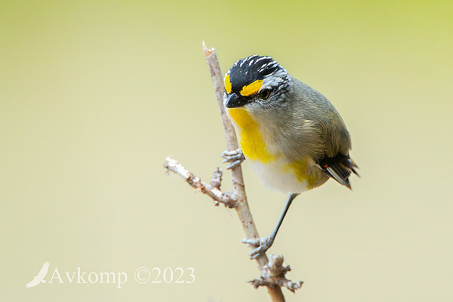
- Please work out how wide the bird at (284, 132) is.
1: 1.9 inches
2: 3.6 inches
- 1
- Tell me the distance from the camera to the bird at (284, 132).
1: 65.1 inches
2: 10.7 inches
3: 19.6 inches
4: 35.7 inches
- 2
